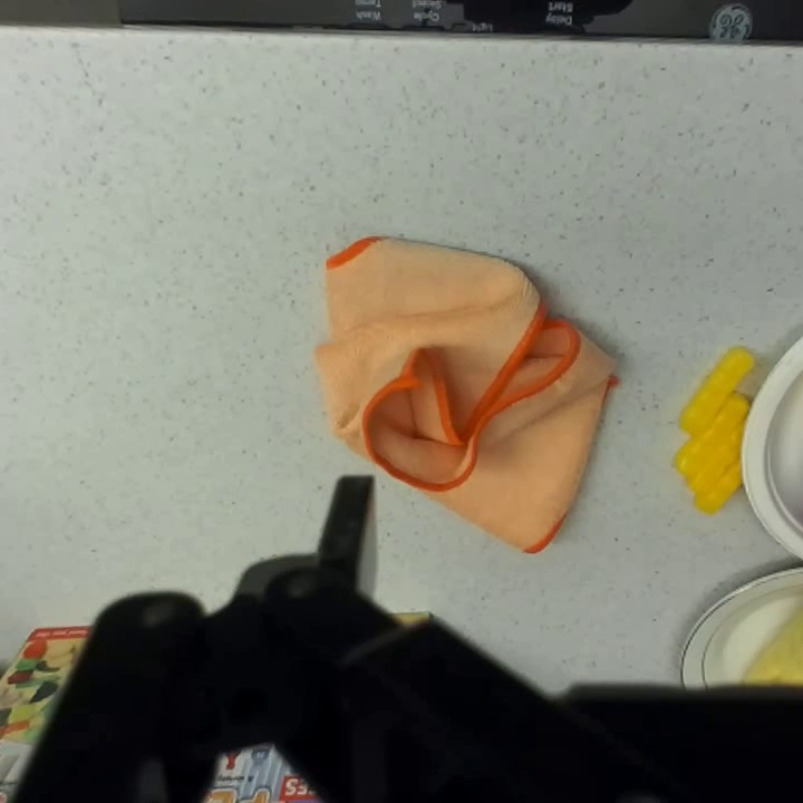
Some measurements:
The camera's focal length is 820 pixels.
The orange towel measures 16.6 centimetres across.
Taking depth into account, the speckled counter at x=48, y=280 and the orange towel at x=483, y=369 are 24.0 centimetres apart.
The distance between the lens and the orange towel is 41.4 centimetres.
